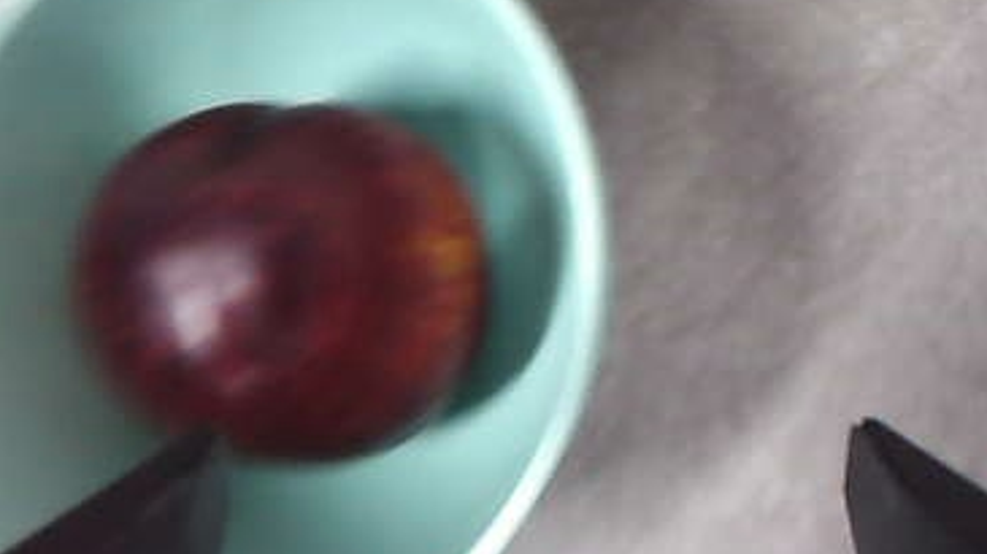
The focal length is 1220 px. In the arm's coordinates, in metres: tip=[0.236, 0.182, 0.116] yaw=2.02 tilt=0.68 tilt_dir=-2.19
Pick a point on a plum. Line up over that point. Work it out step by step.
Plum: at (285, 277)
Spot straight below the gripper: (730, 454)
Offset right in the picture: about -0.051 m
Offset up in the picture: about 0.025 m
Picture right, in the arm's axes = (cos(yaw), sin(yaw)) = (cos(2.02), sin(2.02)) = (-0.434, 0.901)
Picture up, in the arm's axes = (-sin(yaw), cos(yaw)) = (-0.901, -0.434)
Move = offset right * picture right + offset up * picture up = -0.051 * (-0.434, 0.901) + 0.025 * (-0.901, -0.434) = (0.000, -0.057) m
Goal = tip + move = (0.236, 0.182) + (0.000, -0.057) = (0.236, 0.125) m
Length of the move = sqrt(0.000^2 + (-0.057)^2) = 0.057 m
Lined up already (within 0.02 m)? 0.057 >= 0.02, so no
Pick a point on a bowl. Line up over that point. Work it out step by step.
Bowl: at (4, 95)
Spot straight below the gripper: (730, 454)
Offset right in the picture: about -0.102 m
Offset up in the picture: about 0.055 m
Picture right, in the arm's axes = (cos(yaw), sin(yaw)) = (cos(2.02), sin(2.02)) = (-0.434, 0.901)
Picture up, in the arm's axes = (-sin(yaw), cos(yaw)) = (-0.901, -0.434)
Move = offset right * picture right + offset up * picture up = -0.102 * (-0.434, 0.901) + 0.055 * (-0.901, -0.434) = (-0.005, -0.116) m
Goal = tip + move = (0.236, 0.182) + (-0.005, -0.116) = (0.231, 0.066) m
Length of the move = sqrt((-0.005)^2 + (-0.116)^2) = 0.116 m
Lined up already (within 0.02 m)? 0.116 >= 0.02, so no
